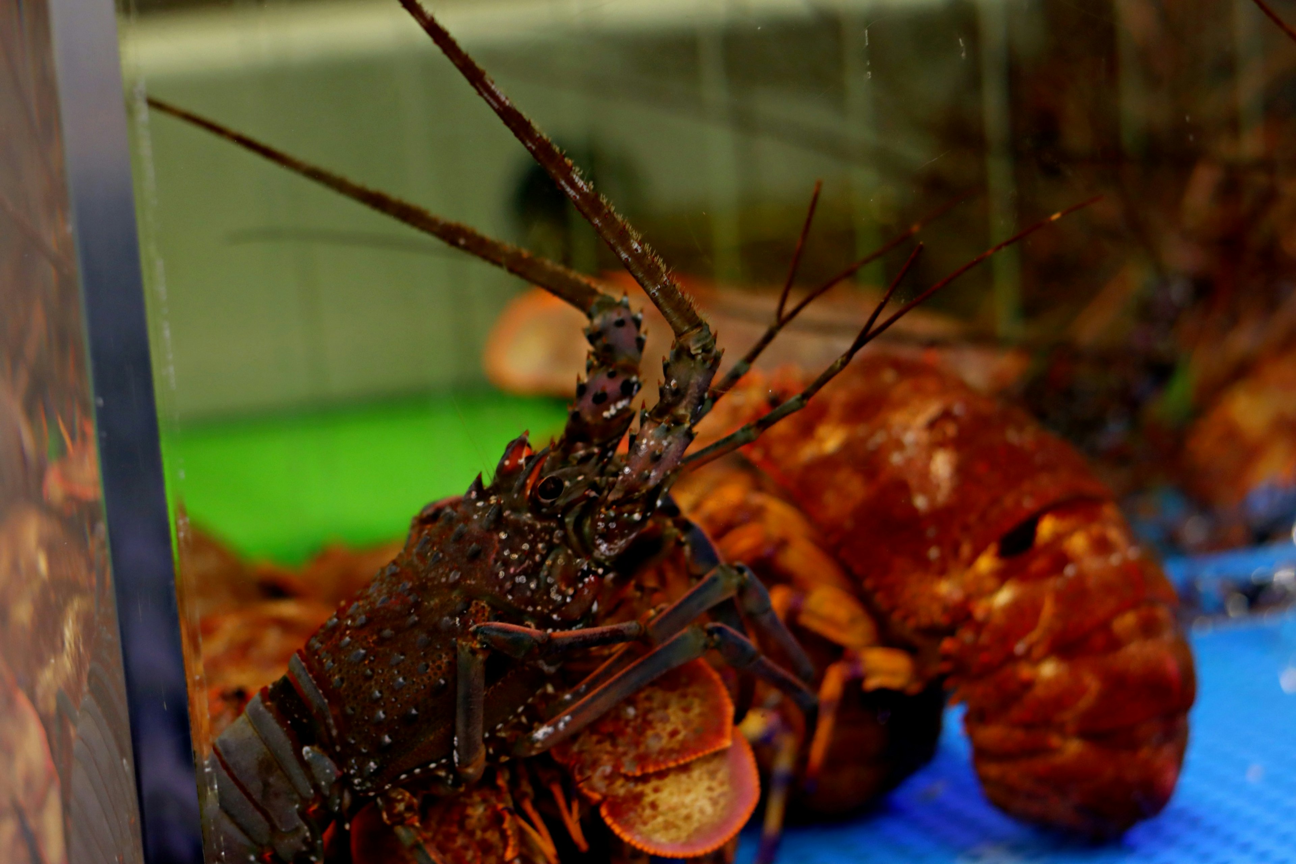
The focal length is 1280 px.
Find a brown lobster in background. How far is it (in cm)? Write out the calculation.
Position in the image: (961, 583)
Endpoints: (743, 385), (1174, 777)
Span in pixels = sqrt((1174 - 743)^2 + (777 - 385)^2) = 583 px
Physical span ≈ 21.0 cm
Depth = focal length * physical span / span in pixels = 1280 * 21.0 / 583 = 46.1 cm
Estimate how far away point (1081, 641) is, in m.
0.438
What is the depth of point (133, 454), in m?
0.286
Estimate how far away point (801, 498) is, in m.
0.487
